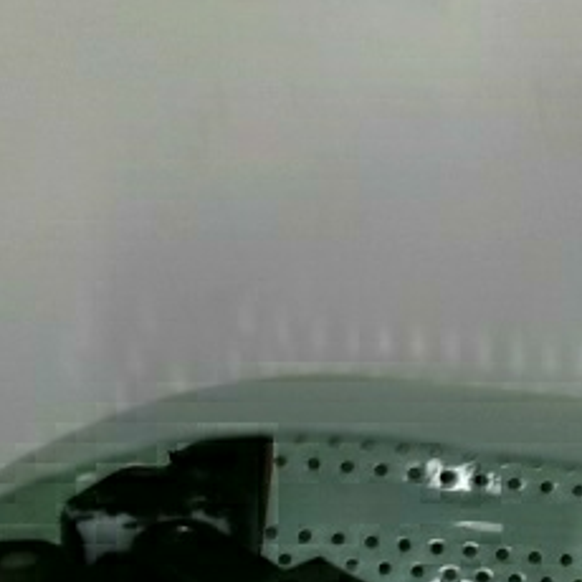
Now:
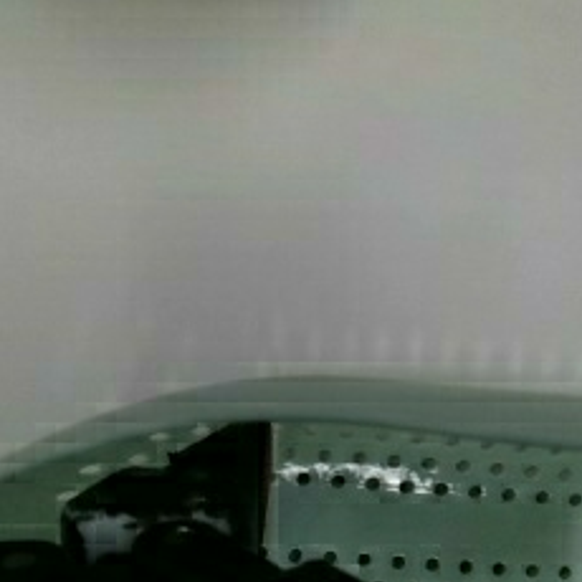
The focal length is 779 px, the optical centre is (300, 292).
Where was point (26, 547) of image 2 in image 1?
on the gripper
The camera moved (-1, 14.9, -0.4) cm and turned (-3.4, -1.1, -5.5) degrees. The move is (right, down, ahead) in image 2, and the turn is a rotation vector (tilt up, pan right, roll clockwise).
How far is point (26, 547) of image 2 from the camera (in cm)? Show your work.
Same point in image 1: it moves with the camera, so can't triangulate
Estimated depth ≈ 9.4 cm
